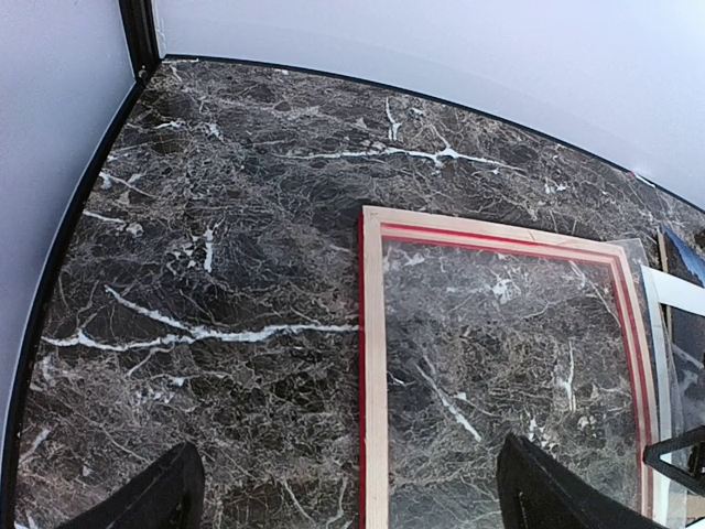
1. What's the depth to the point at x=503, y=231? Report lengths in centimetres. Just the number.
34.2
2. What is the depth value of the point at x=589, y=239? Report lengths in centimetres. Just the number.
39.5
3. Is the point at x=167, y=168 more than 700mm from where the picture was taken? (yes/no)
No.
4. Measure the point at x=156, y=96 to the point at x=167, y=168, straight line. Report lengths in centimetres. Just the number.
11.1
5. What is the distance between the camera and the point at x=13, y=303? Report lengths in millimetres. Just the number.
241
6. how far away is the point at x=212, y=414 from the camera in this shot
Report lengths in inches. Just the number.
9.7
